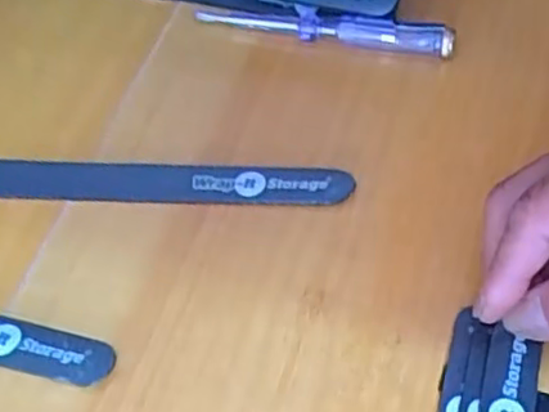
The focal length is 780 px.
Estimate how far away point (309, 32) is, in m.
0.357
